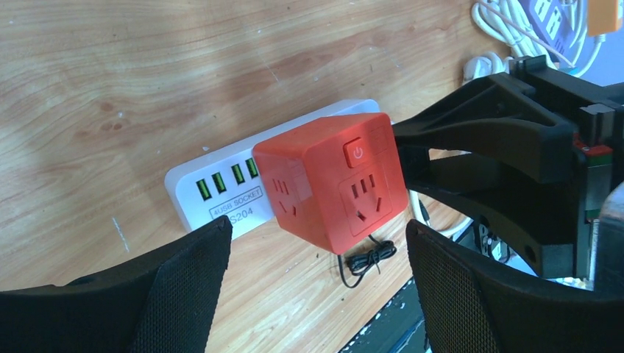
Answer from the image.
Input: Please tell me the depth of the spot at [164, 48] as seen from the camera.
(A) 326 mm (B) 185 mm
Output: B
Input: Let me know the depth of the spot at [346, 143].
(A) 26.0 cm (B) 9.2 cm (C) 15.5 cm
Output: C
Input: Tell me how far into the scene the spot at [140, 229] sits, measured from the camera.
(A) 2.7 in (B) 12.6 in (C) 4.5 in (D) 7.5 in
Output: D
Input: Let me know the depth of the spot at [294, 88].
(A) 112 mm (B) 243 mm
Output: B
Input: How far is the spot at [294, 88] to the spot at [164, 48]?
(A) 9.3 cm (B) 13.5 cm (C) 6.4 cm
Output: A
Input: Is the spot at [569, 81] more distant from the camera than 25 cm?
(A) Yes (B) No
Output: B
